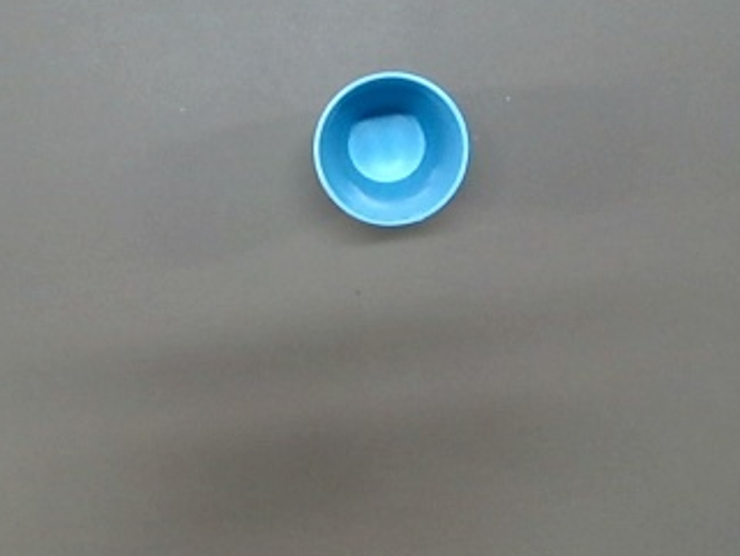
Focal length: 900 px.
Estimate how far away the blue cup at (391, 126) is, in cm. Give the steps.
Actual size ~ 9.1 cm
Edges: (391, 72), (391, 224)
Size in pixels = 224 - 72 = 152 px
Depth = focal length * actual size / size in pixels = 900 * 9.1 / 152 = 53.9 cm
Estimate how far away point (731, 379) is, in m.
0.581
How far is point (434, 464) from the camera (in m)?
0.593
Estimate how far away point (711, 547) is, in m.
0.597
